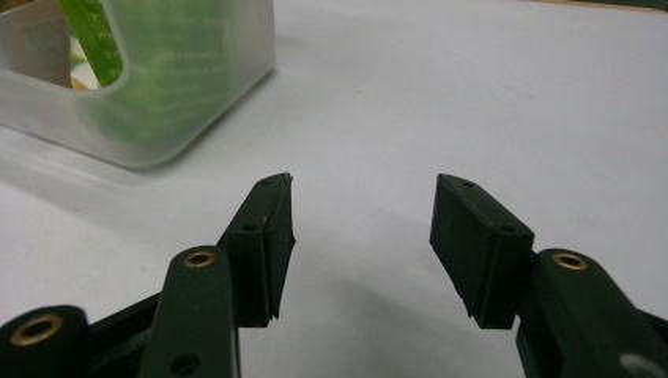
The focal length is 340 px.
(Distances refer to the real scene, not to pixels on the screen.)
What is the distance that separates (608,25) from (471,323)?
0.296 m

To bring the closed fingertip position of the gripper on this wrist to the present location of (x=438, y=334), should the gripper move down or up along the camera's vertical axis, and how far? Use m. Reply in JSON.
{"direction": "down", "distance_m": 0.041}

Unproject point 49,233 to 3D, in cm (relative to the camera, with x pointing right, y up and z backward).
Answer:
(-12.4, -1.9, -14.9)

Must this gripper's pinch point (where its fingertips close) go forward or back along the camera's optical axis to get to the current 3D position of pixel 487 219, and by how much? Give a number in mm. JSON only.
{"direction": "back", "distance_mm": 38}

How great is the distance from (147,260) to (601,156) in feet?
0.719

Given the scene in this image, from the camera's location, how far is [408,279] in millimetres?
129

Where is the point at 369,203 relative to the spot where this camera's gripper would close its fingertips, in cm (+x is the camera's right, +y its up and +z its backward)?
(0.8, 0.2, -4.3)

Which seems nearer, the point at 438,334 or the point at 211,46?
the point at 438,334

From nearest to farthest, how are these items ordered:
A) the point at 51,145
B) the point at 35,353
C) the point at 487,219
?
the point at 35,353 → the point at 487,219 → the point at 51,145

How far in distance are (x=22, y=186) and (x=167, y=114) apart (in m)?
0.086

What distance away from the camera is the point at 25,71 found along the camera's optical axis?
17.4cm

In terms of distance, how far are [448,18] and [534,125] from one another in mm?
152

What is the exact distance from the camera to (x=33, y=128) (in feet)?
0.602

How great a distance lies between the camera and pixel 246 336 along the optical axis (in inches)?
4.57

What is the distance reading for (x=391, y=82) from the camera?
22.5cm

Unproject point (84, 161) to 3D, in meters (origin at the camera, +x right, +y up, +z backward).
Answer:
(-0.132, 0.015, -0.181)

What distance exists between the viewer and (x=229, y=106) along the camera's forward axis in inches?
8.26

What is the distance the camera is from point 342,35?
0.908ft

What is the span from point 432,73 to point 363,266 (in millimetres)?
158

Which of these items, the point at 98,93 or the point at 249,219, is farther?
the point at 98,93

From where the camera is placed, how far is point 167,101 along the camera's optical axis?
155mm

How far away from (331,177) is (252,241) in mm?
98

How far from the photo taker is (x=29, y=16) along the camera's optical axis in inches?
6.61

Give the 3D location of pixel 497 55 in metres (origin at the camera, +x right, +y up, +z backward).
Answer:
(0.119, 0.097, -0.247)

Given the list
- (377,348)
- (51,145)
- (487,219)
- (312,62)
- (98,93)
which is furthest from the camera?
(312,62)

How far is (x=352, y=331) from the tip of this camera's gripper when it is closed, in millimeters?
40

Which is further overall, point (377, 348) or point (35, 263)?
point (35, 263)
